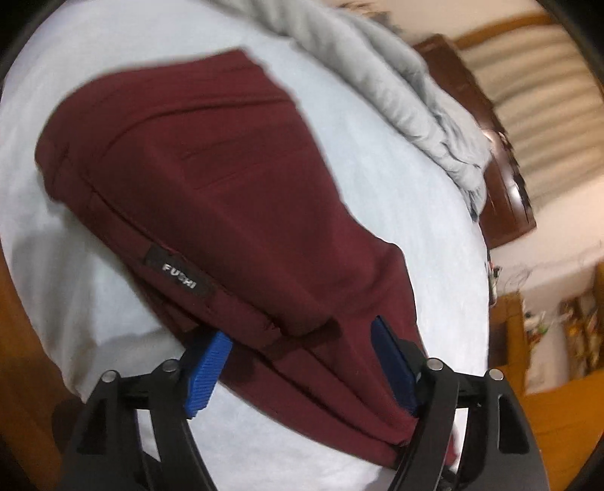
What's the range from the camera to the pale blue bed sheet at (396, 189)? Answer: 0.454 m
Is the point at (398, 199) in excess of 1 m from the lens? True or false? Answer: false
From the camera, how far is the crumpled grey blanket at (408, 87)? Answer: 0.687 m
